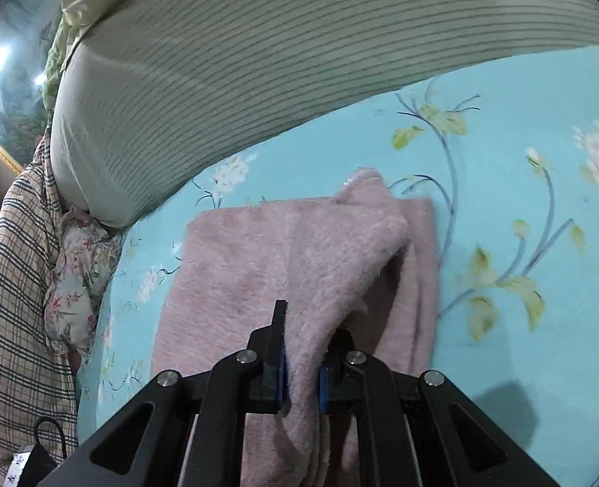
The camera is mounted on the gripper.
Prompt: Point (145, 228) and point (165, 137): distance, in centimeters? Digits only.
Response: 22.8

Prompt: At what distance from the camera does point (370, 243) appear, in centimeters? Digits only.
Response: 10.4

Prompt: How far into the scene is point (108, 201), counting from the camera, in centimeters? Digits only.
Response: 48.2

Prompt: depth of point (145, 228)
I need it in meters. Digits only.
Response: 0.472

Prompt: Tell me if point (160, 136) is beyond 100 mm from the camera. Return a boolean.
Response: true

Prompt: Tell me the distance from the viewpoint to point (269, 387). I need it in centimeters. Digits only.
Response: 6.9

